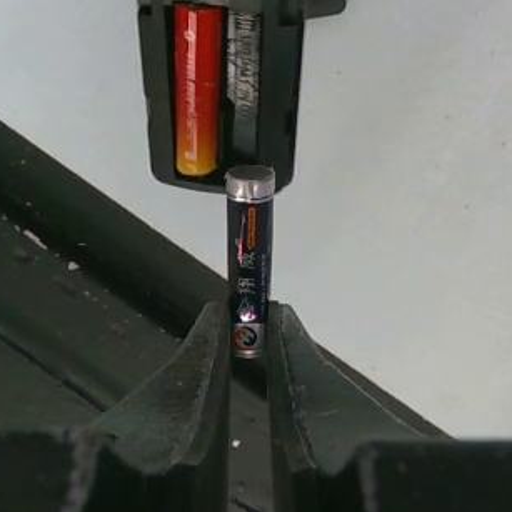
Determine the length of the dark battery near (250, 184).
Lengthwise, the dark battery near (250, 184) comes in at around 4.3 centimetres.
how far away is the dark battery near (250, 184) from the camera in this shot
The distance between the lens and the dark battery near (250, 184) is 13.1 centimetres.
